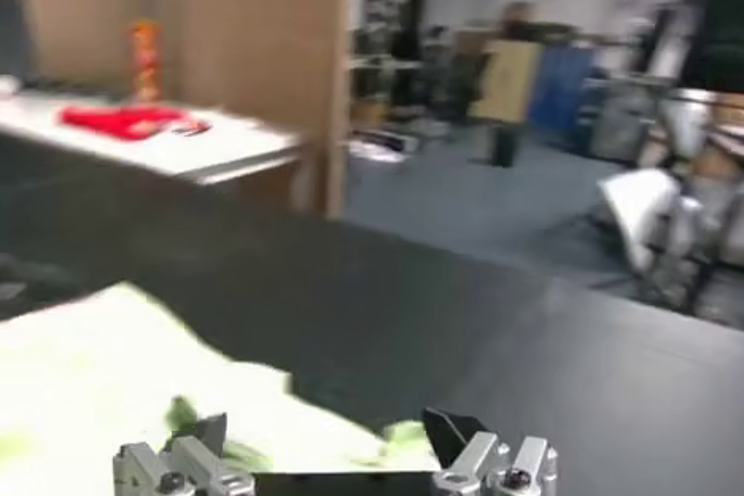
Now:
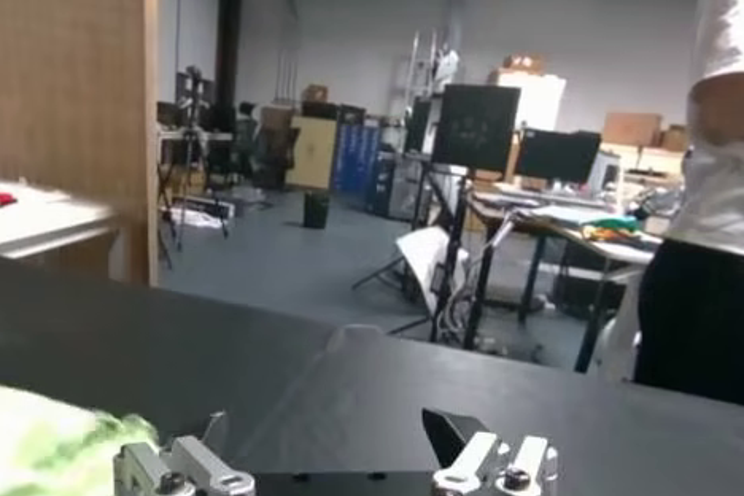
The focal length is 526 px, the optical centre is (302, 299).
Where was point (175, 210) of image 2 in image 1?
[354, 143]
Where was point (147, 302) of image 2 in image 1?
[334, 237]
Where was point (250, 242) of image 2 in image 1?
[431, 178]
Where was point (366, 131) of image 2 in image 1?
[575, 53]
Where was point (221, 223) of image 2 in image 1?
[401, 157]
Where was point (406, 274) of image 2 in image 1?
[608, 223]
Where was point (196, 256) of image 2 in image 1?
[373, 190]
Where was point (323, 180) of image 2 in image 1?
[514, 113]
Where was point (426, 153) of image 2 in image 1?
[662, 76]
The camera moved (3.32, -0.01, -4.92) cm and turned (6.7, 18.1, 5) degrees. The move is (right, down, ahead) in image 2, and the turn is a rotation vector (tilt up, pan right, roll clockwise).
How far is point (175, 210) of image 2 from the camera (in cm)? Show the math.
In image 1: (354, 143)
Lens distortion: small
Corrected for the turn = (354, 143) rotated by (-6.7, -18.1, -5) degrees = (175, 209)
Disparity in y = 209 - 210 = -1 px, too small to triangulate
Depth by eye: about 497.8 cm
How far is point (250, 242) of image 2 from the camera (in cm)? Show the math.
In image 1: (431, 178)
Lens distortion: small
Corrected for the turn = (431, 178) rotated by (-6.7, -18.1, -5) degrees = (254, 241)
Disparity in x = 254 - 250 = 4 px, too small to triangulate
Depth by eye: about 448.2 cm
